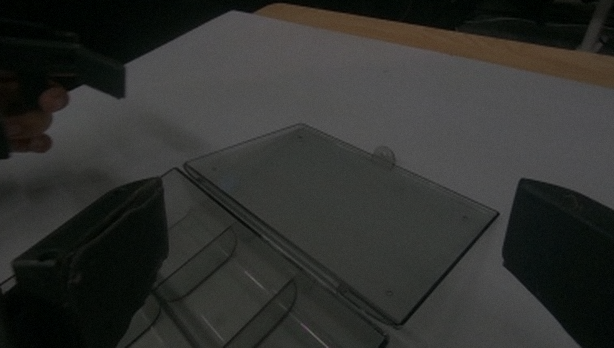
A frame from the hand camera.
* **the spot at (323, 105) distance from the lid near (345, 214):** 6 inches
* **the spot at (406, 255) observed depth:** 9 inches
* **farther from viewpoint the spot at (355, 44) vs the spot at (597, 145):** the spot at (355, 44)
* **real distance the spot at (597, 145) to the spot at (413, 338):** 8 inches
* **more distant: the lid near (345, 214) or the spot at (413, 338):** the lid near (345, 214)
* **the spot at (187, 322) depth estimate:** 8 inches
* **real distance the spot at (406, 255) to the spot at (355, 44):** 12 inches
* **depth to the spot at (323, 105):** 14 inches
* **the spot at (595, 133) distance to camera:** 11 inches
